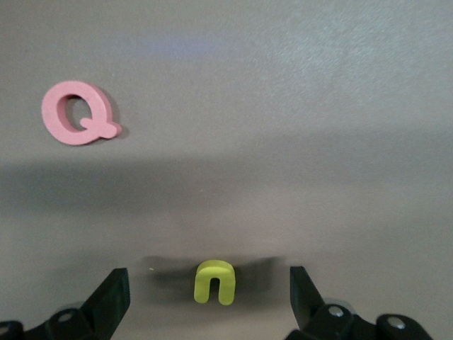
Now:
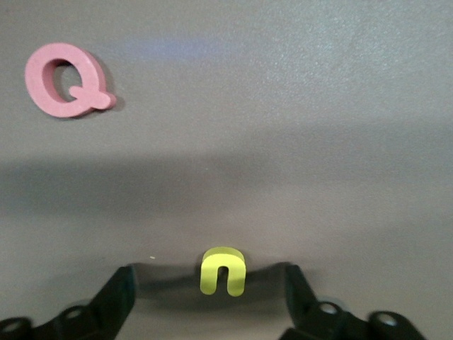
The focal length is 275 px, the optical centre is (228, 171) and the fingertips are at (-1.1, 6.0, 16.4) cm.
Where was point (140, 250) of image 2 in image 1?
[137, 246]
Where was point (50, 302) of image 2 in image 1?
[48, 297]
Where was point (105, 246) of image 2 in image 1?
[103, 242]
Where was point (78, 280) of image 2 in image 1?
[77, 275]
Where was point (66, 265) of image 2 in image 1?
[65, 260]
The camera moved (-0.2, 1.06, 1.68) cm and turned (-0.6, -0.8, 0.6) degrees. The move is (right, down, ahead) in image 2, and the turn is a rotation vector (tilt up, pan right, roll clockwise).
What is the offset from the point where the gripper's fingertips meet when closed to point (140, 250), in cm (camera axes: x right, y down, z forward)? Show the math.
In image 1: (137, 246)
Lens distortion: small
Corrected for the turn = (137, 246) rotated by (0.6, 0.8, -0.6) degrees = (142, 244)
Disparity in y = 244 - 250 = -6 px, too small to triangulate
Estimated depth ~ 14.7 cm
Right of the camera = (x - centre x) * depth / focal length = (140 - 228) * 14.7 / 275 = -4.7 cm
Down from the camera = (y - centre y) * depth / focal length = (250 - 171) * 14.7 / 275 = 4.2 cm
From the fingertips = (right, down, depth) - fingertips = (-4.7, 4.2, 14.7) - (-1.1, 6.0, 16.4) = (-3.6, -1.8, -1.7) cm
Is that point where the fingertips would close? no
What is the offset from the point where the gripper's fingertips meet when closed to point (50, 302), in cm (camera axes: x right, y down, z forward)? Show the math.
In image 1: (48, 297)
Lens distortion: small
Corrected for the turn = (48, 297) rotated by (0.6, 0.8, -0.6) degrees = (56, 294)
Disparity in y = 294 - 302 = -8 px, too small to triangulate
Estimated depth ~ 15.3 cm
Right of the camera = (x - centre x) * depth / focal length = (50 - 228) * 15.3 / 275 = -9.9 cm
Down from the camera = (y - centre y) * depth / focal length = (302 - 171) * 15.3 / 275 = 7.3 cm
From the fingertips = (right, down, depth) - fingertips = (-9.9, 7.3, 15.3) - (-1.1, 6.0, 16.4) = (-8.8, 1.3, -1.1) cm
Is that point where the fingertips would close? no
